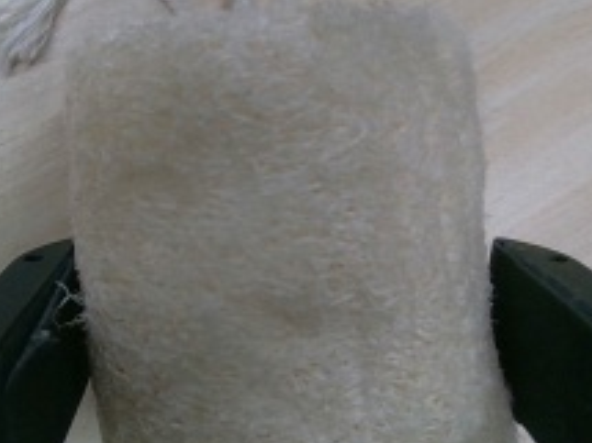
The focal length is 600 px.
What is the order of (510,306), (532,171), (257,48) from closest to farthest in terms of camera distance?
1. (257,48)
2. (510,306)
3. (532,171)

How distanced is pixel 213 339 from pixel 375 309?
0.066 ft

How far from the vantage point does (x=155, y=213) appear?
0.072 m

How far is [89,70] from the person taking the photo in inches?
2.84

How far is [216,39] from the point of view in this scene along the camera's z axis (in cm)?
6.8

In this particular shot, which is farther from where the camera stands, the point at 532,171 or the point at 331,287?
the point at 532,171

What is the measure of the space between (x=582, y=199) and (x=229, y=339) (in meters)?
0.116

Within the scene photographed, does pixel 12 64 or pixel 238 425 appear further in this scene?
pixel 12 64

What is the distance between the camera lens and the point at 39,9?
0.102 metres

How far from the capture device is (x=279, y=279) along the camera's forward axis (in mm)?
72

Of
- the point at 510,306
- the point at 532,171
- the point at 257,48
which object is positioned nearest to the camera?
the point at 257,48

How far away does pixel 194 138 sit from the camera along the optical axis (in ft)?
0.231

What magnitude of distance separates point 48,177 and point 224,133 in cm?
5.3

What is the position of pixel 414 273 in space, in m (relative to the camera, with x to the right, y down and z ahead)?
(0.014, 0.007, 0.075)

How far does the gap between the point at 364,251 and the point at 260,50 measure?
0.087 feet

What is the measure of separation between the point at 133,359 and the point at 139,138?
0.028m

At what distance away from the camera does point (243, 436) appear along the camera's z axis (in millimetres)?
73

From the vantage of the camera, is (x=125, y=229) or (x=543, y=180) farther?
(x=543, y=180)

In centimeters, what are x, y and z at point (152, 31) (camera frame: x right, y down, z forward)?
(-1.7, -2.2, 7.0)

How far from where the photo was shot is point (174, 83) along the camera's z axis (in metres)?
0.070

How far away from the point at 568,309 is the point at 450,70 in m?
0.033

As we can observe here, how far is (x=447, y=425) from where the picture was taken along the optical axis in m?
0.077

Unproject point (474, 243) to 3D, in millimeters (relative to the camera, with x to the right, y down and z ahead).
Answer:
(24, 3, 83)
